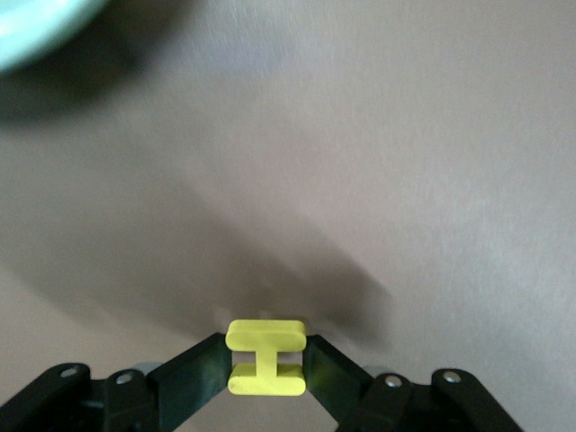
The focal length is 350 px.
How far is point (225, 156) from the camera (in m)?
0.142
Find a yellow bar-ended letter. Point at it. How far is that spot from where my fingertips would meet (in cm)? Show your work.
Where the fingertips would meet: at (268, 351), depth ≈ 16.4 cm
Yellow bar-ended letter: at (265, 358), depth ≈ 13.5 cm
Ahead = object depth - fingertip depth = 13.5 - 16.4 = -2.9 cm
Right of the fingertips ≈ 0.0 cm
Down from the fingertips ≈ -0.8 cm
Total distance = √(ahead² + right² + down²) = √((-2.9)² + 0.0² + (-0.8)²) = 3.0 cm
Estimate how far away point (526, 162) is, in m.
0.133
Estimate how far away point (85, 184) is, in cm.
14.9
